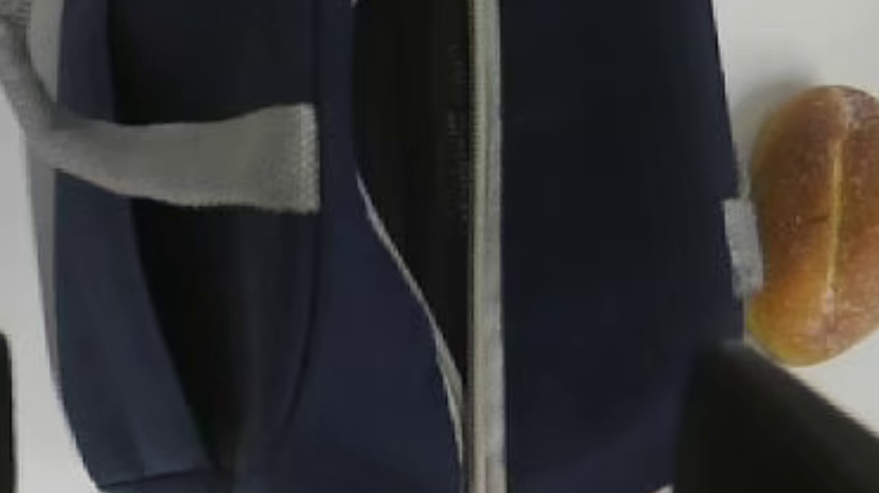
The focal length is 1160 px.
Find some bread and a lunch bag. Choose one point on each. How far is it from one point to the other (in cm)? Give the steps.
Bread: pixel (837, 221), depth ≈ 44.0 cm
Lunch bag: pixel (406, 84), depth ≈ 27.3 cm
Difference in the image plane ≈ 17.8 cm
Depth difference = 44.0 - 27.3 = 16.7 cm
Total distance = sqrt(difference in the image plane^2 + depth difference^2) = sqrt(17.8^2 + 16.7^2) = 24.4 cm
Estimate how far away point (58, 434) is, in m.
0.410
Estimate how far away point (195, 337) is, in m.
0.299
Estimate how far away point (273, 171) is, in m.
0.237
